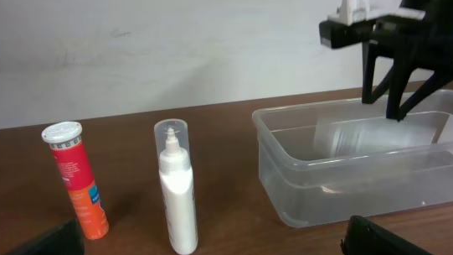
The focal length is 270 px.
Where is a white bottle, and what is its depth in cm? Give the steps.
Location: (175, 163)
Edges: (162, 192), (192, 190)
Span in pixels = √((192 − 162)² + (192 − 190)²) = 30 px
Physical span ≈ 2.8 cm
Distance = focal length × physical span ÷ span in pixels = 270 × 2.8 ÷ 30 = 25.2 cm
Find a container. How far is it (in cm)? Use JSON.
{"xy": [352, 163], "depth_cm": 26.6}
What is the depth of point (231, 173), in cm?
41.4
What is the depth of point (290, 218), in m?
0.31
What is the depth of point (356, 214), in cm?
31.5
